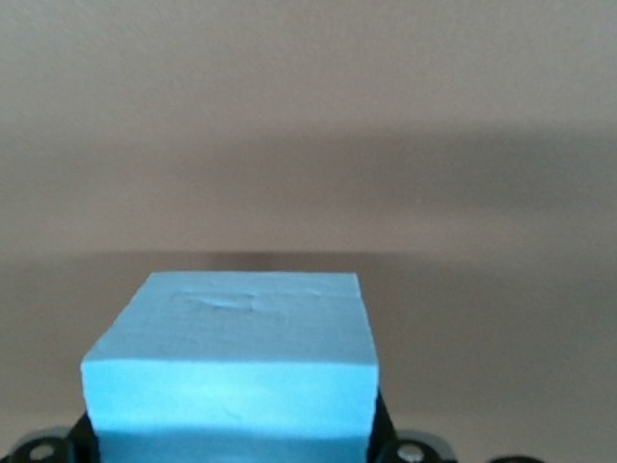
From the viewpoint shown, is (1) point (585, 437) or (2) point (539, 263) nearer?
(2) point (539, 263)

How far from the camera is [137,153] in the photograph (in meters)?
0.207

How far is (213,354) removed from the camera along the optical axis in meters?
0.124

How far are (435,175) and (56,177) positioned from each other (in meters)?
0.142

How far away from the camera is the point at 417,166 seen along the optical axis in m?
0.213

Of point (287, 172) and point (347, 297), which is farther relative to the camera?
point (287, 172)

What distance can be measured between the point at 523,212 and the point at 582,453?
112 millimetres

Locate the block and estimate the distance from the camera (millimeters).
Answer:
[234,388], 122 millimeters

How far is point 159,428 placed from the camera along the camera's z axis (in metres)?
0.123

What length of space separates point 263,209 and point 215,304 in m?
0.069

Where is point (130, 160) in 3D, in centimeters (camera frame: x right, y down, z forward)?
(-6.6, -2.6, 20.7)

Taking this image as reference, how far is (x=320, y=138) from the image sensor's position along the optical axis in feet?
0.685

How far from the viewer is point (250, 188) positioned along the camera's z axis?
0.698ft

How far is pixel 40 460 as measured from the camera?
11.2 cm

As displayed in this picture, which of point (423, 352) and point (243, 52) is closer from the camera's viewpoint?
point (243, 52)

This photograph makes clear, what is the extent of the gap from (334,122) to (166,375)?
118 mm

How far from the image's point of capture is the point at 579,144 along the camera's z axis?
8.43 inches

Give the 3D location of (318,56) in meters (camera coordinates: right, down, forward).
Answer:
(0.003, -0.063, 0.200)
